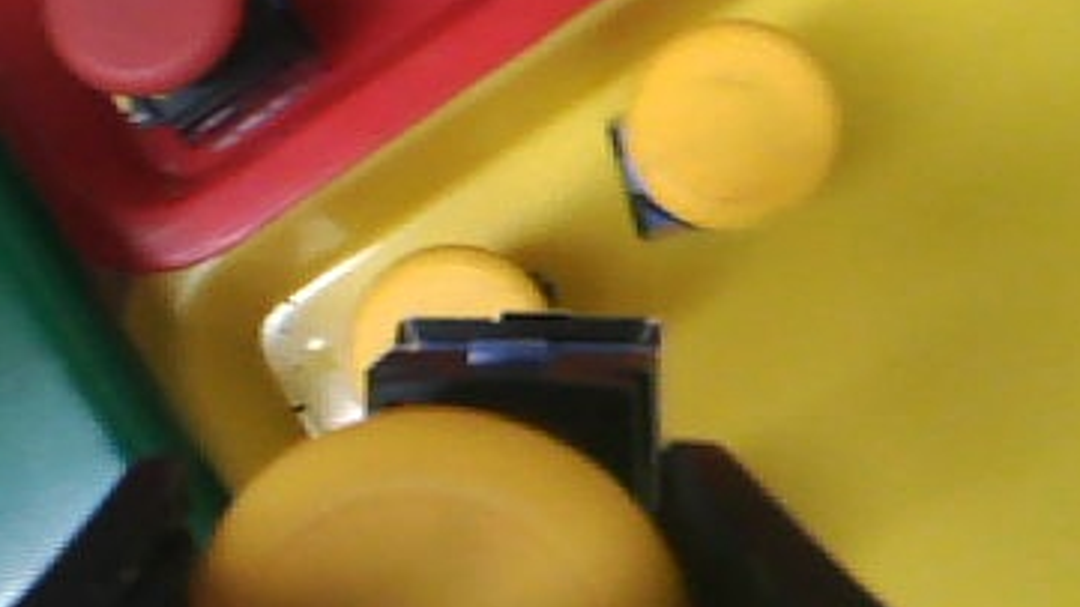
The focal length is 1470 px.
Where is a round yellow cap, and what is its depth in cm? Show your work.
Position in the image: (459, 282)
Edges: (353, 324), (520, 266)
Apparent size = √((520 - 353)² + (324 - 266)²) = 177 px
True size ≈ 3.1 cm
Distance from the camera = focal length · true size / apparent size = 1470 · 3.1 / 177 = 25.7 cm
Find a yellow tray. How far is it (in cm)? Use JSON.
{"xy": [1057, 363], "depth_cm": 32.1}
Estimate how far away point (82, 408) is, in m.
0.28
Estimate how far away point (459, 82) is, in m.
0.31
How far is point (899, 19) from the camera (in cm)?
33.4
